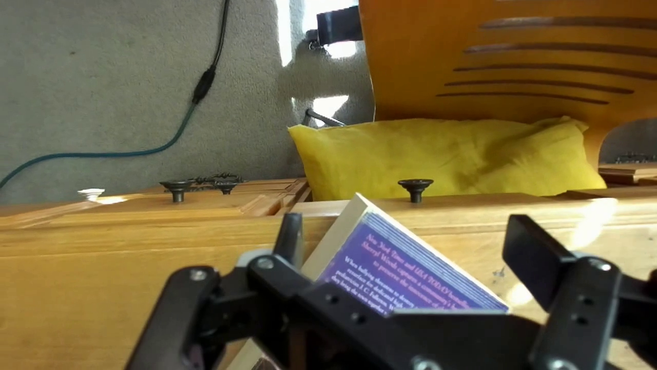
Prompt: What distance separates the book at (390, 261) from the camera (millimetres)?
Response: 209 millimeters

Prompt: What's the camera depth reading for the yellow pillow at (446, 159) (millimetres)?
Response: 525 millimeters

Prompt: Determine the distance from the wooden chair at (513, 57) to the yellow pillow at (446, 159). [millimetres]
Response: 183 millimeters

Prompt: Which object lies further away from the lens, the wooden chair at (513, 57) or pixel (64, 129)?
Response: pixel (64, 129)

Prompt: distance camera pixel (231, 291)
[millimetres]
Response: 111 millimeters

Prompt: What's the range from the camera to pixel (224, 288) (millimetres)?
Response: 111 millimeters

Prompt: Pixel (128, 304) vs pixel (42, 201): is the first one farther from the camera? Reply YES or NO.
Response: NO

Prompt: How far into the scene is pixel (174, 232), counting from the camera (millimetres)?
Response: 246 millimeters

